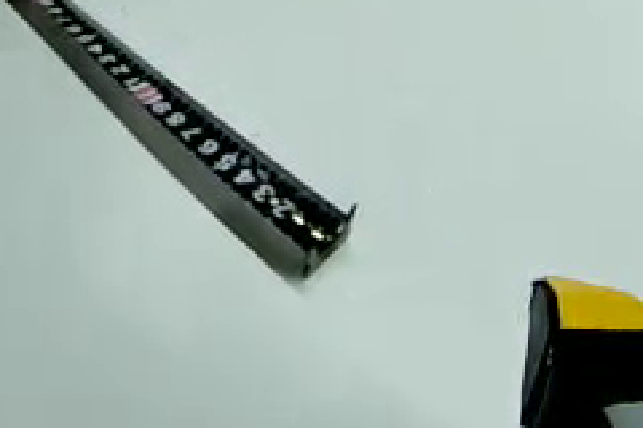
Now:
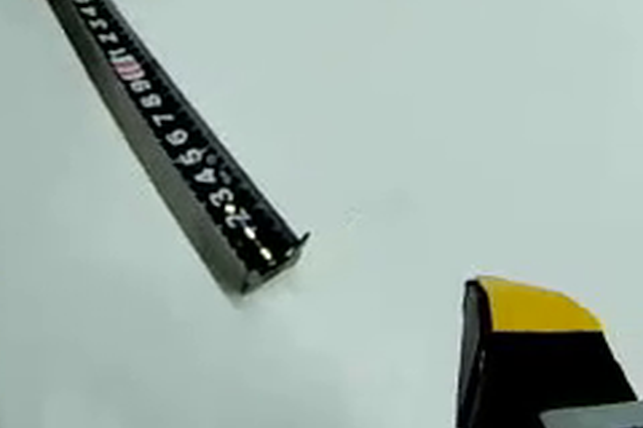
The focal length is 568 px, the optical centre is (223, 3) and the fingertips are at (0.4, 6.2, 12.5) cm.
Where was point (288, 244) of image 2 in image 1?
[337, 221]
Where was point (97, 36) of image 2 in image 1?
[109, 69]
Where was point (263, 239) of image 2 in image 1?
[313, 222]
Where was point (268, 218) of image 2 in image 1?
[312, 202]
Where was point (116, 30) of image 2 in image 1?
[126, 62]
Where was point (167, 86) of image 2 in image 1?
[187, 103]
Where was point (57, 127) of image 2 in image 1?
[74, 155]
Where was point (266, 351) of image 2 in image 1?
[335, 325]
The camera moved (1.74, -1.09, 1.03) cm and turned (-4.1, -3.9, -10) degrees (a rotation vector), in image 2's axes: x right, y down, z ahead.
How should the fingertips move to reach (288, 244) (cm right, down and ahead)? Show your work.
In image 1: (337, 221)
Lens distortion: large, but it mostly cancels out here
With the camera's turn undone = (337, 221) rotated by (4.1, 3.9, 10) degrees = (338, 198)
Disparity in x = 338 − 288 = 50 px
Pixels from centre = 338 − 223 = 115 px
Depth = (focal length × move right − pixels from centre × move ahead) / disparity = (568 × 1.74 − 115 × 1.03) / 50 = (988.32 − 118.45) / 50 = 869.87 / 50 = 17.4 cm
Right of the camera ≈ 2.1 cm
Down from the camera ≈ 8.0 cm
From the fingertips = (right, down, depth) − fingertips = (2.1, 8.0, 17.4) − (0.4, 6.2, 12.5) = (1.7, 1.8, 4.9) cm
Between the fingers? no
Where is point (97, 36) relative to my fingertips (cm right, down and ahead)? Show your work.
In image 1: (109, 69)
Lens distortion: small
With the camera's turn undone = (109, 69) rotated by (4.1, 3.9, 10) degrees = (143, 11)
Disparity in x = 143 − 97 = 46 px
Pixels from centre = 143 − 223 = -80 px
Depth = (focal length × move right − pixels from centre × move ahead) / disparity = (568 × 1.74 − (-80) × 1.03) / 46 = (988.32 − (-82.4)) / 46 = 1070.72 / 46 = 23.3 cm
Right of the camera = (x − centre x) × depth / focal length = (97 − 223) × 23.3 / 568 = -5.2 cm
Down from the camera = (y − centre y) × depth / focal length = (36 − 3) × 23.3 / 568 = 1.4 cm
From the fingertips = (right, down, depth) − fingertips = (-5.2, 1.4, 23.3) − (0.4, 6.2, 12.5) = (-5.6, -4.8, 10.8) cm
Between the fingers? no
